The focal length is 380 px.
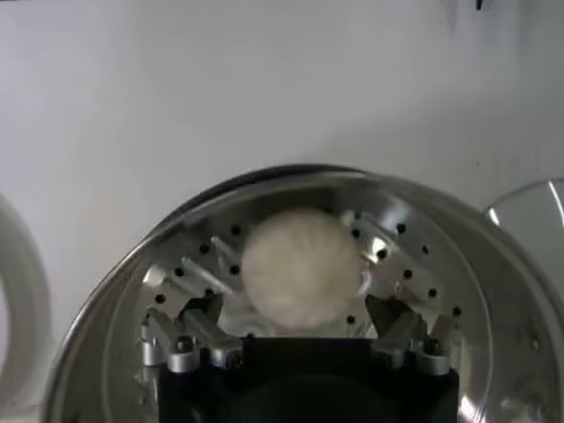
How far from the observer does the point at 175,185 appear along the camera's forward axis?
1.255 ft

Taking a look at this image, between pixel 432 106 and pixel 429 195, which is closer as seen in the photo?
pixel 429 195

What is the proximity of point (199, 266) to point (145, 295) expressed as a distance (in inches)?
1.76

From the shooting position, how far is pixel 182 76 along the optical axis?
370 mm

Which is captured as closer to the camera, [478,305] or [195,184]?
[478,305]

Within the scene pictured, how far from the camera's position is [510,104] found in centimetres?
41.2

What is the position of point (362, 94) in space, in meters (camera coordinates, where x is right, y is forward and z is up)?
(0.083, 0.392, 0.121)

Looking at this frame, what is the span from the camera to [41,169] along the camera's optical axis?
0.366 meters

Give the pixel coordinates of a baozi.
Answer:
(299, 269)

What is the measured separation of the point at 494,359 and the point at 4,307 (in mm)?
443

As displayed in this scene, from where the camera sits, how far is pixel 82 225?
14.88 inches

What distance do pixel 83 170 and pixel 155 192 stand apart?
73 mm

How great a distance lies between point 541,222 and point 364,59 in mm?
276

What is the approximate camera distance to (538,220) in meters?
0.432

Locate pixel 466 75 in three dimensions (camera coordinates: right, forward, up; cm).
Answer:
(19.7, 40.2, 14.5)

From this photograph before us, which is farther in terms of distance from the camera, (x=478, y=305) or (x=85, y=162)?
(x=85, y=162)

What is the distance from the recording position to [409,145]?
0.406m

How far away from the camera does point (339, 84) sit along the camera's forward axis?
388mm
